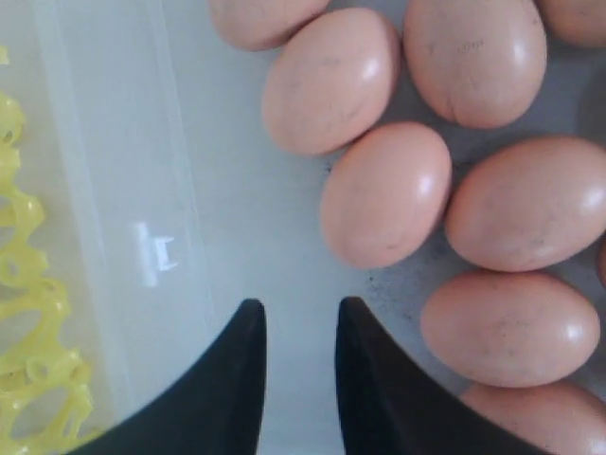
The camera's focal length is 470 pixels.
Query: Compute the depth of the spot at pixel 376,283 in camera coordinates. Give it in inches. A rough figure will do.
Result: 9 in
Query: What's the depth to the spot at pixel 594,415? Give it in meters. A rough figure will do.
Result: 0.16 m
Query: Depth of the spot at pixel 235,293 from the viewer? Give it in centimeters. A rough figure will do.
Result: 24 cm
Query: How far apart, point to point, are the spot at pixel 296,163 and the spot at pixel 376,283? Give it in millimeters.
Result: 67 mm
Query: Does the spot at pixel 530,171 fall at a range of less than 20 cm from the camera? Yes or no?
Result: yes
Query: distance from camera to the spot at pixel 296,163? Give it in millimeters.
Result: 220 mm
